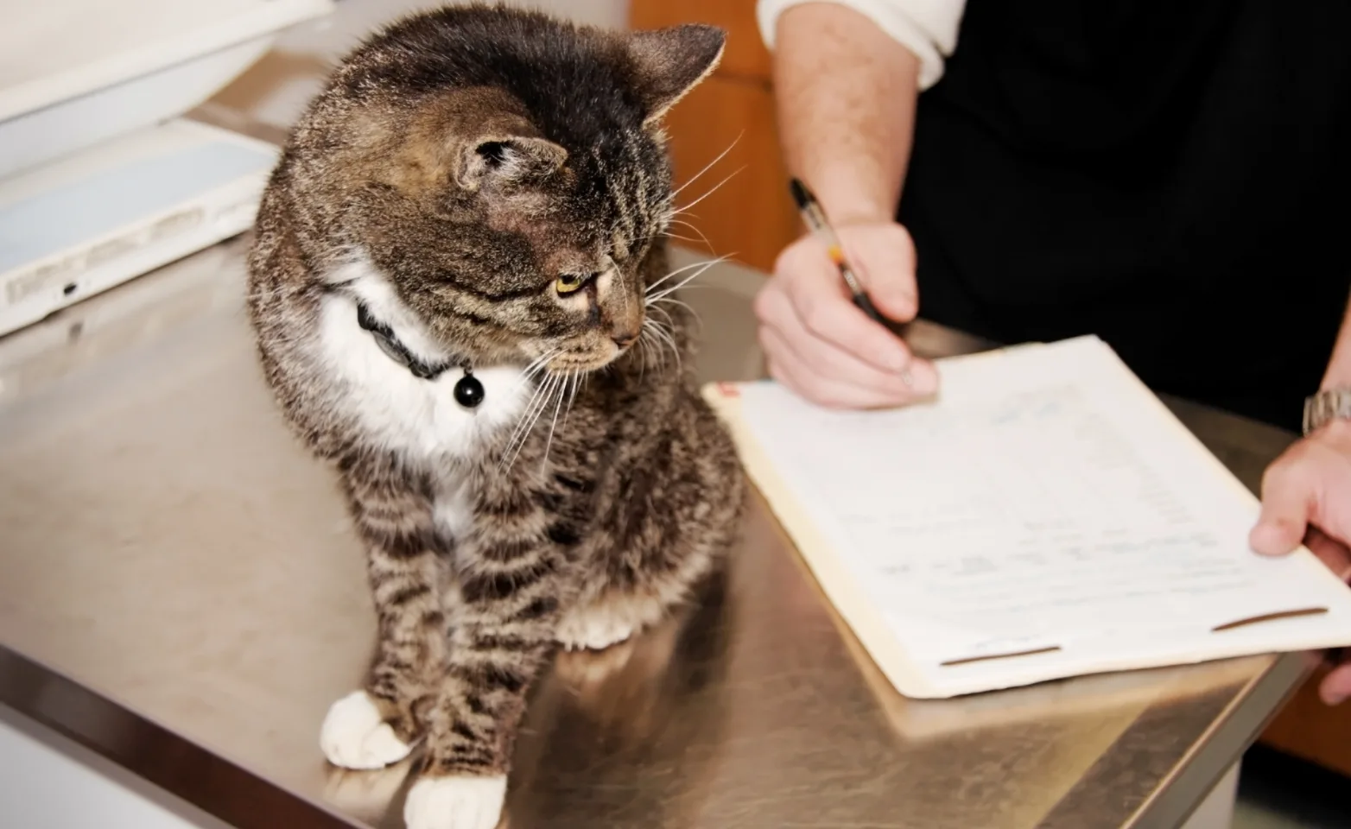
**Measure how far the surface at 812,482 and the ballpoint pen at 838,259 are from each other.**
~13.6 cm

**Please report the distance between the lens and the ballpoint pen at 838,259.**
~105.3 cm

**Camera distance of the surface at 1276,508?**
~93.2 cm

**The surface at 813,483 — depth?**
~98.3 cm

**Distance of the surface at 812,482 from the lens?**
~98.4 cm

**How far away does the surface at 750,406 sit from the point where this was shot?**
~104.2 cm

